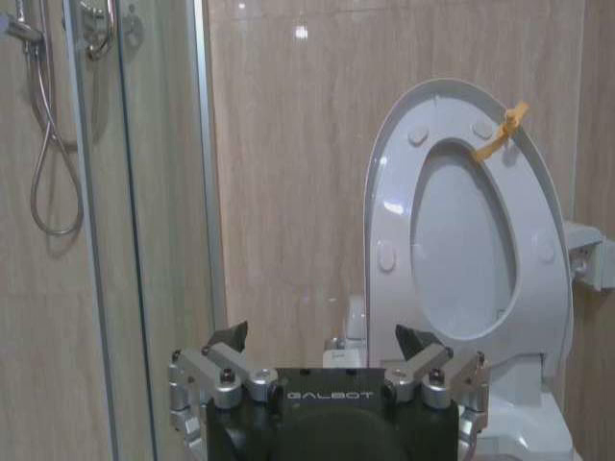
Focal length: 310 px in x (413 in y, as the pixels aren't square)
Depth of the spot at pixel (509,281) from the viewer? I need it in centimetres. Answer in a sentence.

Seen from the camera, the spot at pixel (509,281) lies at a depth of 62.8 cm.

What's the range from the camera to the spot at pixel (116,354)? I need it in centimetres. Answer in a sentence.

The camera is separated from the spot at pixel (116,354) by 54.3 cm.

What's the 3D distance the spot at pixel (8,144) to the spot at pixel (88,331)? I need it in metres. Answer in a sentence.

The actual distance between the spot at pixel (8,144) and the spot at pixel (88,331) is close to 0.501 m.

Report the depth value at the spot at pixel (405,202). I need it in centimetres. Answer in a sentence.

The range from the camera to the spot at pixel (405,202) is 62.1 cm.

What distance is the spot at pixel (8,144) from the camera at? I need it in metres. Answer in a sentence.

The depth of the spot at pixel (8,144) is 0.964 m.

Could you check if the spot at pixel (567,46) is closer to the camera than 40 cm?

No

